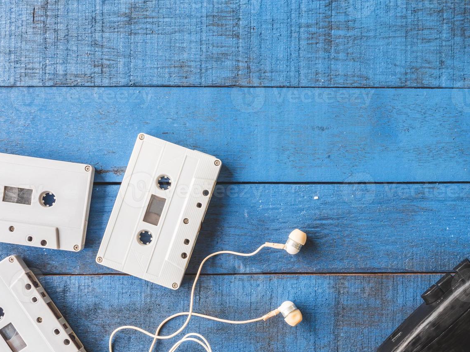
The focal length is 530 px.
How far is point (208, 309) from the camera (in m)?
0.40
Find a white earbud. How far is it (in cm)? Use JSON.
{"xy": [291, 242], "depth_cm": 37.8}
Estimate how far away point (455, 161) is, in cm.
39.7
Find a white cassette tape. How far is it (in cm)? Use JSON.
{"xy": [159, 211], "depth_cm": 39.2}
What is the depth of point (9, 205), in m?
0.39
